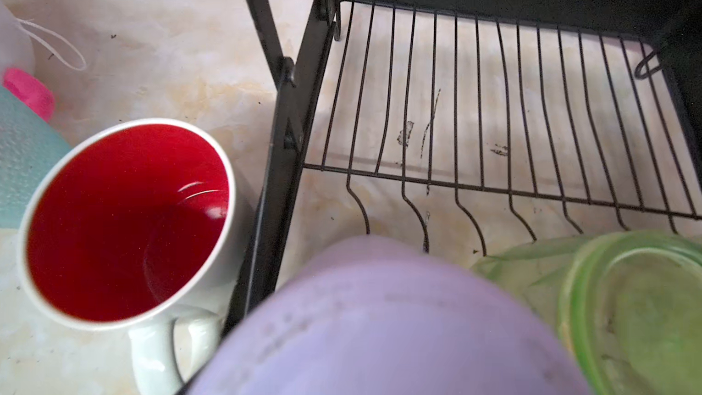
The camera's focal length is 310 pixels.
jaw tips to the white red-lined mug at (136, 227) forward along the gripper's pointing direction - 0.075 m.
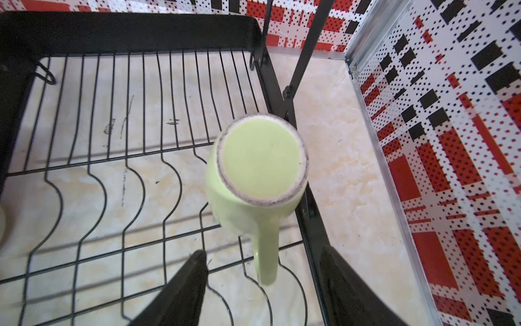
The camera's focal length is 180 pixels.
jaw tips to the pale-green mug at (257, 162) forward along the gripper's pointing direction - 0.036 m.
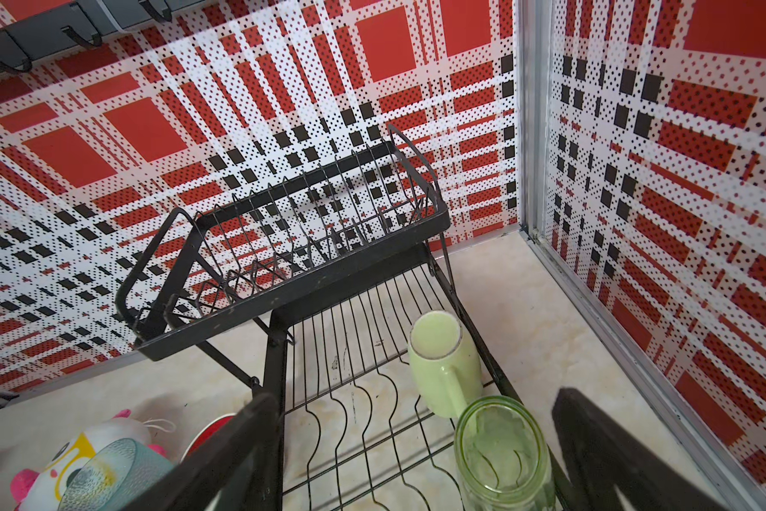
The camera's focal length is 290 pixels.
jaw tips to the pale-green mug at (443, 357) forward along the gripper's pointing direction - 0.150 m.
